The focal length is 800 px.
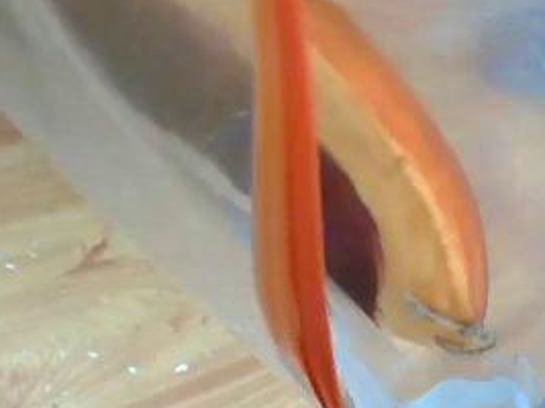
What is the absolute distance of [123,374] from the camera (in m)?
0.379

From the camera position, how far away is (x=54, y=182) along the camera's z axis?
36.4cm

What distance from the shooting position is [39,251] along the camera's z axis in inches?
14.15

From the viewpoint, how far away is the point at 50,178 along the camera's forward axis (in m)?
0.363

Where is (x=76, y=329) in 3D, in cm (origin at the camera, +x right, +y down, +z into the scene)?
(-8.8, 5.7, 36.8)

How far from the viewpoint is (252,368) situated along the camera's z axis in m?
0.420

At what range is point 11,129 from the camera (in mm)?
355

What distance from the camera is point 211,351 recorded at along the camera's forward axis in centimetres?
40.7

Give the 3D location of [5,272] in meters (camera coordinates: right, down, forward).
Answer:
(-0.113, 0.030, 0.351)

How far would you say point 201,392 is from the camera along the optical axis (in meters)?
0.402

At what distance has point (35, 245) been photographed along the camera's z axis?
14.11 inches
